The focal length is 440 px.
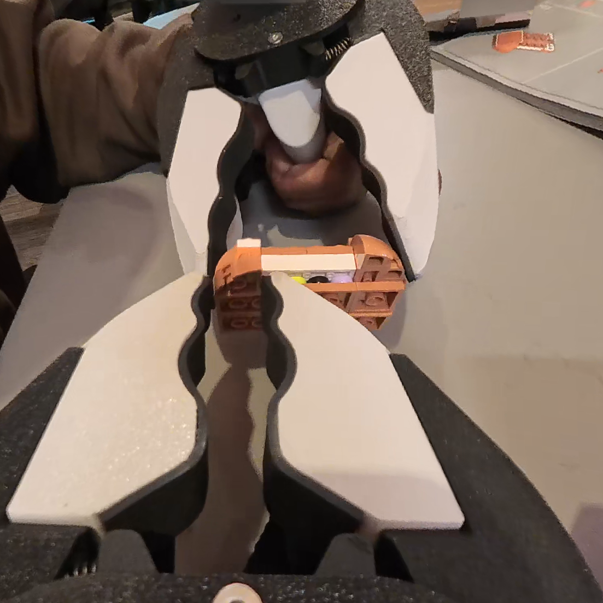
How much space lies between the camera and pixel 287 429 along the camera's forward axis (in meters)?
0.077

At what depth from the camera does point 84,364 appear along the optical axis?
84 mm

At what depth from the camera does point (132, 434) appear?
2.82 inches

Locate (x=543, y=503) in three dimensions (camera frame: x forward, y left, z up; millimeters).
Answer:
(72, -36, -31)

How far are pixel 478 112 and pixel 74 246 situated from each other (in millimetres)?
292

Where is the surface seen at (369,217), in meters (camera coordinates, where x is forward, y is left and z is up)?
(0.266, -0.037, 0.049)

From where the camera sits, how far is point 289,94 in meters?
0.195

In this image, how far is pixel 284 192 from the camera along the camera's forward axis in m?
0.228

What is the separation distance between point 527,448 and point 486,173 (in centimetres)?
16.6

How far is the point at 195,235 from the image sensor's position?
0.520ft

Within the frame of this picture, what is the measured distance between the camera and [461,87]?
1.117ft

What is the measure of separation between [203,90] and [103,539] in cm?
17.3

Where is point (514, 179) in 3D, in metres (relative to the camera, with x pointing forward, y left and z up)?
(0.267, -0.115, 0.068)

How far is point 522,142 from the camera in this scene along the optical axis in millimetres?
288

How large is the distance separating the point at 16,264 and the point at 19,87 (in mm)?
133

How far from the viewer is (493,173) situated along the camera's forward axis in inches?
10.75
